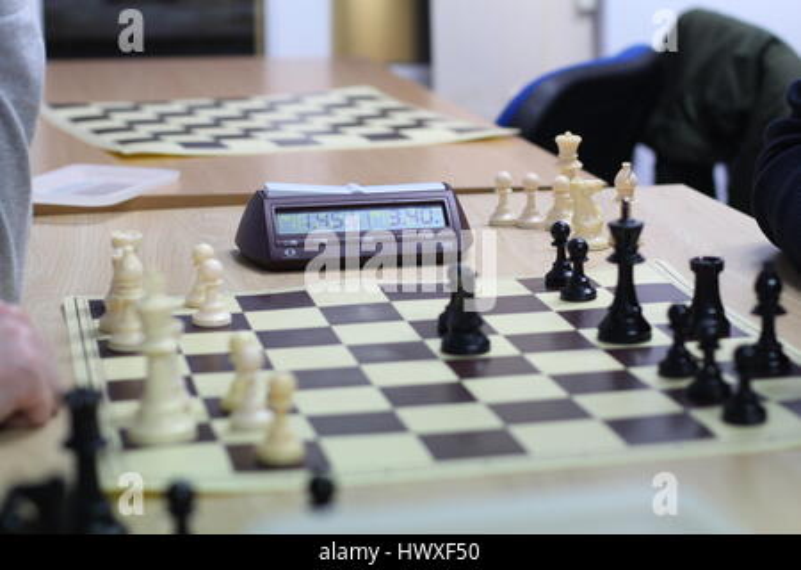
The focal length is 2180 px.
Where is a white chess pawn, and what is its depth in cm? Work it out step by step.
Pixel: (280, 426)
Edge pixels: (280, 465), (282, 374)
Apparent span = √((282 - 280)² + (465 - 374)²) = 91 px
Physical span ≈ 4.7 cm
Depth = focal length × physical span / apparent span = 2180 × 4.7 / 91 = 112.6 cm
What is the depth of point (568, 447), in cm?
114.8
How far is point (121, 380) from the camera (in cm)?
125.5
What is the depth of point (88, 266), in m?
1.552
